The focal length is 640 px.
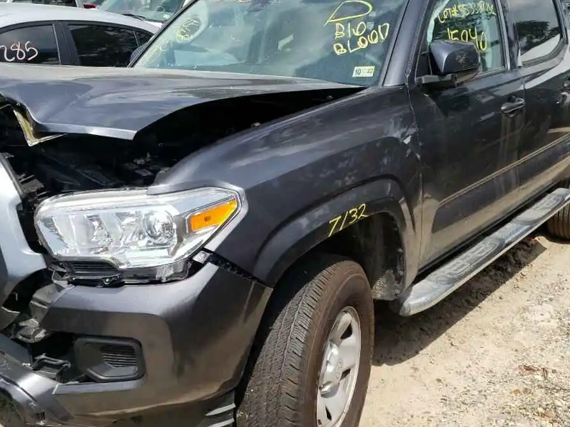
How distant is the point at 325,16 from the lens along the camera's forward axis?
3.22 metres

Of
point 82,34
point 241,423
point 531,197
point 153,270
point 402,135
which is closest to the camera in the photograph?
point 153,270

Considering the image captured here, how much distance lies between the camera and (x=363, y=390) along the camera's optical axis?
2757 millimetres

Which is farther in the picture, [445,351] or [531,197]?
[531,197]

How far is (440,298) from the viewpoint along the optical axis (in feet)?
10.1

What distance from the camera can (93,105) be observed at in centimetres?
211

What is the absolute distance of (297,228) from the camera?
2.15 m

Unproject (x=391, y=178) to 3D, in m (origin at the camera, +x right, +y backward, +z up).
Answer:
(0.43, -2.64, 0.14)

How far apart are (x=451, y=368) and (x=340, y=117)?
1.67 m

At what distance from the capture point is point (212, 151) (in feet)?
6.78

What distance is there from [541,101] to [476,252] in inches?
42.4

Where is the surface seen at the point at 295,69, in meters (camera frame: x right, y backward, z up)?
(0.05, -3.14, 0.69)

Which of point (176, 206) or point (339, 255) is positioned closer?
point (176, 206)

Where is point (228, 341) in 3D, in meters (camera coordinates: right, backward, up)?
(-0.18, -1.99, -0.40)

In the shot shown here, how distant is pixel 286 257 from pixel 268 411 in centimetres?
56

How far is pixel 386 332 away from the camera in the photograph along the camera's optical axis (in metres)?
3.78

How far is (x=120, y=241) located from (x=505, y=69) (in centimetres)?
264

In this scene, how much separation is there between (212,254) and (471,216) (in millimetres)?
1939

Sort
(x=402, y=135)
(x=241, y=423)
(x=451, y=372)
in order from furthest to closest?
1. (x=451, y=372)
2. (x=402, y=135)
3. (x=241, y=423)

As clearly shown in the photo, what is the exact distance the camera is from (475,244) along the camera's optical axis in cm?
375

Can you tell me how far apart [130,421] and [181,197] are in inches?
32.1

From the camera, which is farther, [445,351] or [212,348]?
[445,351]

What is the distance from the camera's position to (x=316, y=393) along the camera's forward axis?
91.5 inches
